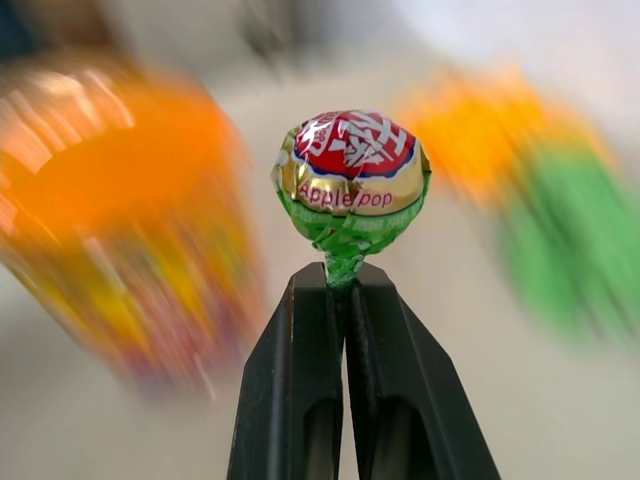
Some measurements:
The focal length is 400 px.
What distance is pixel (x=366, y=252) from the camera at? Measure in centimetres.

7.6 cm

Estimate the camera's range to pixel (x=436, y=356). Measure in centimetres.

6.5 cm

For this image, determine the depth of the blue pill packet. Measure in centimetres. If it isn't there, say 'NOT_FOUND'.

NOT_FOUND

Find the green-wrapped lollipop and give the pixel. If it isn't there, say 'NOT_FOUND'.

(x=351, y=176)

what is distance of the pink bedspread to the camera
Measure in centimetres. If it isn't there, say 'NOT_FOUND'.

NOT_FOUND

